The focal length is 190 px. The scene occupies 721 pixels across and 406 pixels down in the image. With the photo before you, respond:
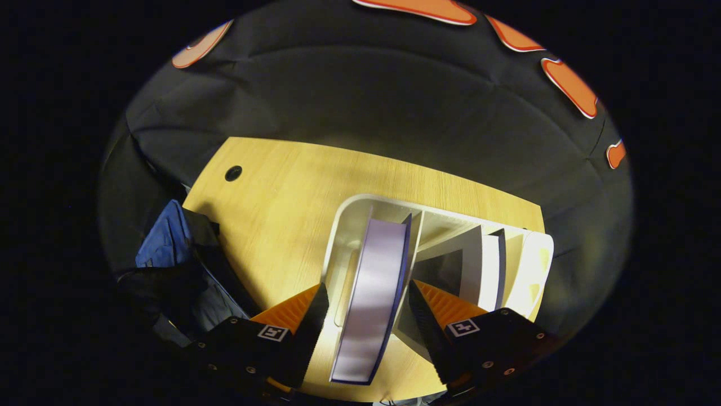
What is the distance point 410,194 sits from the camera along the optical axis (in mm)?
397

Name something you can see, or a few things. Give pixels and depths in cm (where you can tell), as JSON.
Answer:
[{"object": "book", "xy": [372, 292], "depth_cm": 12.2}, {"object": "wooden tabletop", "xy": [282, 192], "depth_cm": 38.3}, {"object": "white bookshelf", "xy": [343, 225]}]

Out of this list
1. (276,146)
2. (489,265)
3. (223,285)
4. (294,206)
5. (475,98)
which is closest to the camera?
(489,265)

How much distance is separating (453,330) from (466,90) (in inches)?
10.85

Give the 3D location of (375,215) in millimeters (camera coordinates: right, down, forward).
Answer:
(17, 10, 221)

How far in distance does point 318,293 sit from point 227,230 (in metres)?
0.34

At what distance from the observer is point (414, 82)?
175 mm

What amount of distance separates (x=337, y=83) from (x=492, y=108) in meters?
0.23

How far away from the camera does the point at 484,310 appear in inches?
2.85

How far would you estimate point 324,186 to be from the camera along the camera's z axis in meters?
0.40

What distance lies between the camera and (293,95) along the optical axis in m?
0.24

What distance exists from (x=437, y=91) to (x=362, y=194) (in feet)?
0.63

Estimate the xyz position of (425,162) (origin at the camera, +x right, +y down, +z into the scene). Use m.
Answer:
(0.153, -0.123, 0.405)

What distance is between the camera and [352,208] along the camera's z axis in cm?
19.7

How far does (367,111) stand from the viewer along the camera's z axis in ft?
0.87

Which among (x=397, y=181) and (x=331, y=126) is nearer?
(x=331, y=126)

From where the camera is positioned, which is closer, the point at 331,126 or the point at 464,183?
the point at 331,126

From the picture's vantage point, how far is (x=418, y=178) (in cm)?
41.7
